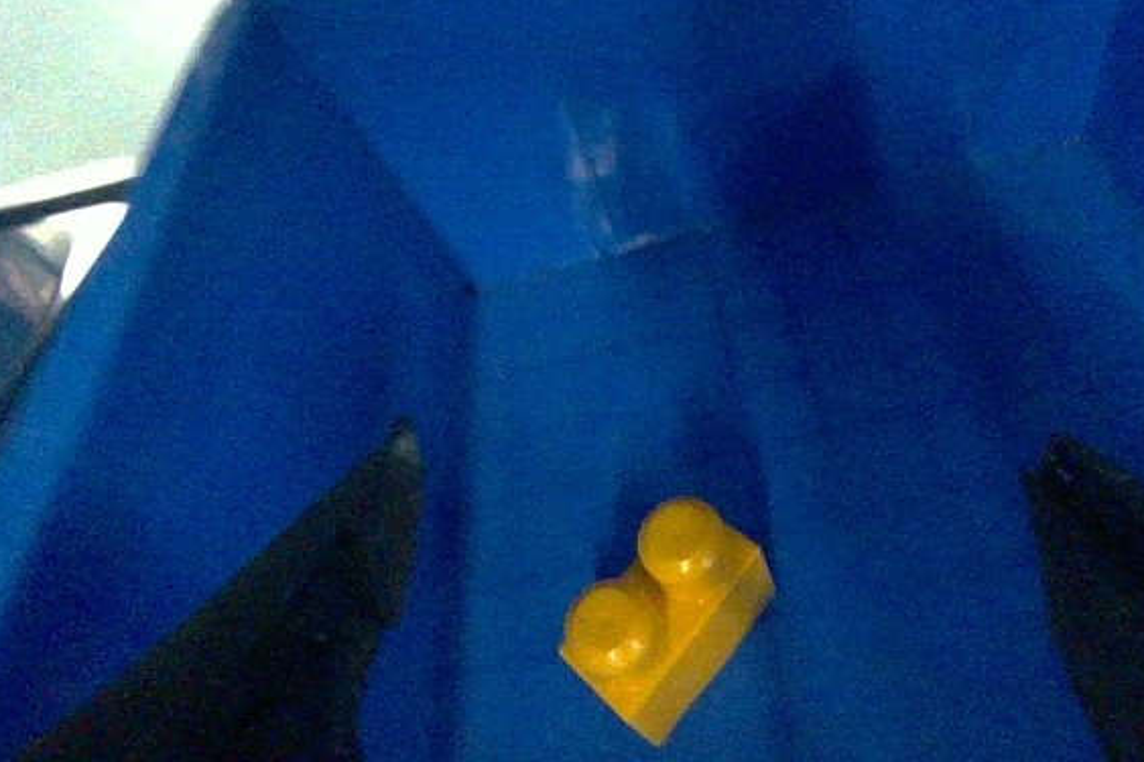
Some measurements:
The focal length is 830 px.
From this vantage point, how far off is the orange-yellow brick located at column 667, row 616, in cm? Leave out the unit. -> 24.4
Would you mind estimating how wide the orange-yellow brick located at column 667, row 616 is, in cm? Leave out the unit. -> 6.4
